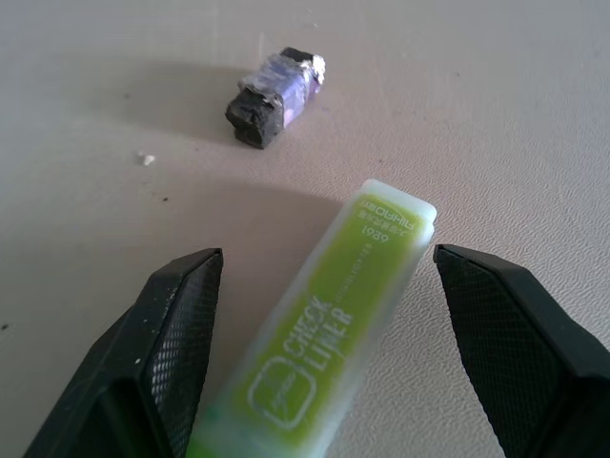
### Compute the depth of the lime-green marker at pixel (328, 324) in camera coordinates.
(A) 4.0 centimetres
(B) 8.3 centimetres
(B) 8.3 centimetres

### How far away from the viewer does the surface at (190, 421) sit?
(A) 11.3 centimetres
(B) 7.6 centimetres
(B) 7.6 centimetres

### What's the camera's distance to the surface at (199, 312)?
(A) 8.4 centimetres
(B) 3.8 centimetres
(A) 8.4 centimetres

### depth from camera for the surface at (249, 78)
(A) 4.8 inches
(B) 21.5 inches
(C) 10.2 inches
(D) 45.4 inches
(A) 4.8 inches

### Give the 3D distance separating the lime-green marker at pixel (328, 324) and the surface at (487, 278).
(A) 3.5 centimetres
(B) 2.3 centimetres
(A) 3.5 centimetres

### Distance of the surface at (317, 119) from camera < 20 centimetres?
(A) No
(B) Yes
(B) Yes

